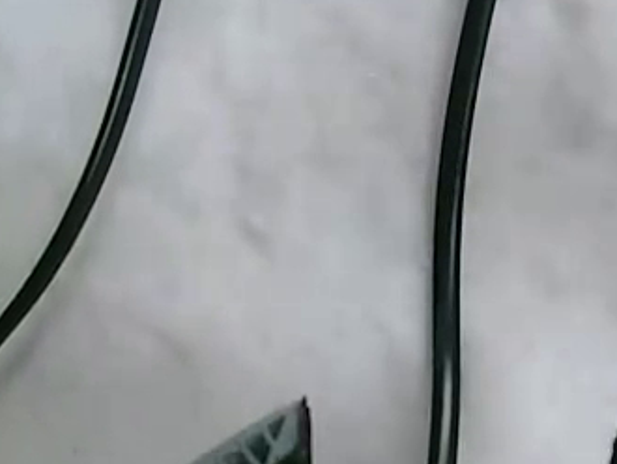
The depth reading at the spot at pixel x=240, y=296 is 16 cm.
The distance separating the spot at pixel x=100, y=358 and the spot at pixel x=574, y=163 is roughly 10 cm.
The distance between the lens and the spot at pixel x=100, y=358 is 17 cm.
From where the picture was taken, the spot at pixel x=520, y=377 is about 15 cm away.
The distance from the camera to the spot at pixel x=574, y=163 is 15 cm.
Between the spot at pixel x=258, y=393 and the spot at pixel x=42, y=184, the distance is 6 cm.
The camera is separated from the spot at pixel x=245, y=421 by 16 cm.
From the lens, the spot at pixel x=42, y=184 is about 17 cm away.
